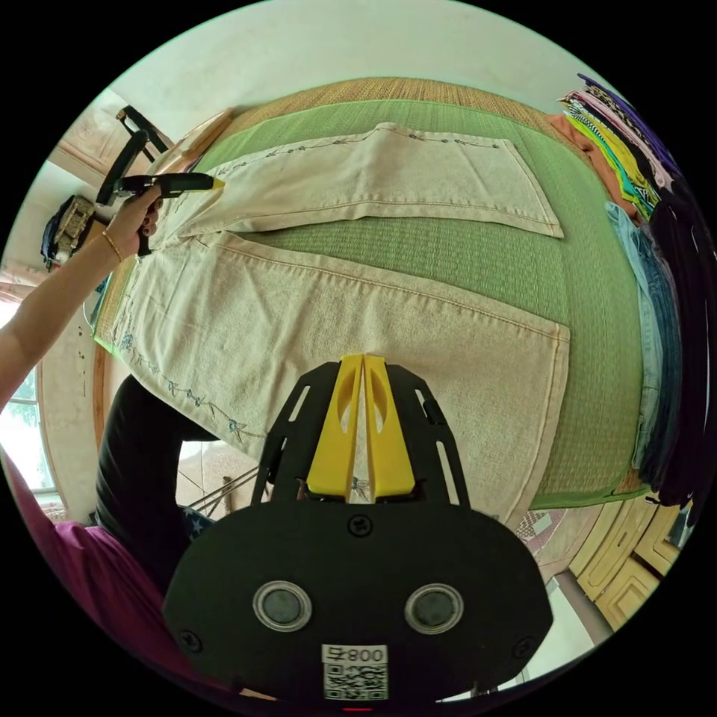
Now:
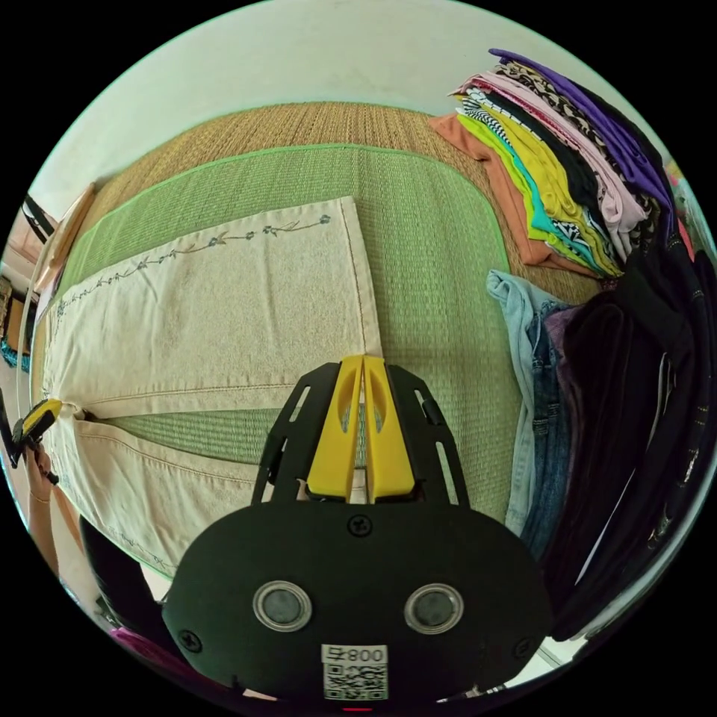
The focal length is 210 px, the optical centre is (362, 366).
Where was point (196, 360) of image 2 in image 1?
[433, 198]
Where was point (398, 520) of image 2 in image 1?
on the gripper
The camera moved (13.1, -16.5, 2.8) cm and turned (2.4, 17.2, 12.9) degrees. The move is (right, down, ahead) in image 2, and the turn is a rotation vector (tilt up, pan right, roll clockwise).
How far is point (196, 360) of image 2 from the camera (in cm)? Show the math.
Same point in image 1: (433, 198)
Lens distortion: too large to triangulate
Depth ≈ 15.7 cm
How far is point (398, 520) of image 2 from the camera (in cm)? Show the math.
Same point in image 1: it moves with the camera, so can't triangulate
Depth ≈ 4.6 cm
